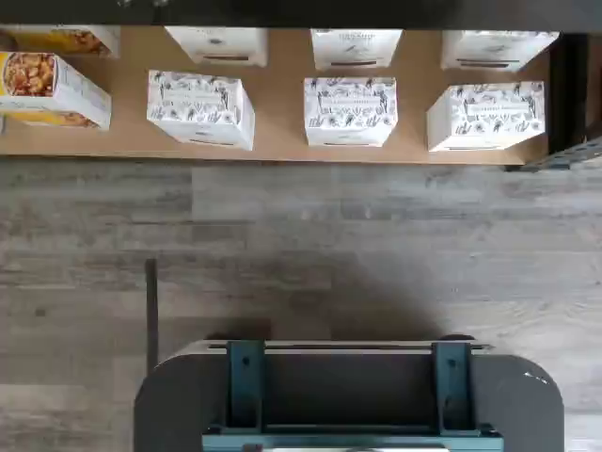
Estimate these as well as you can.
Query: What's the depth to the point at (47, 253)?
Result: approximately 1.01 m
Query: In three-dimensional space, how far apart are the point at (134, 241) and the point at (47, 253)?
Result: approximately 0.16 m
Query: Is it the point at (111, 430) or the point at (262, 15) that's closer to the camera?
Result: the point at (262, 15)
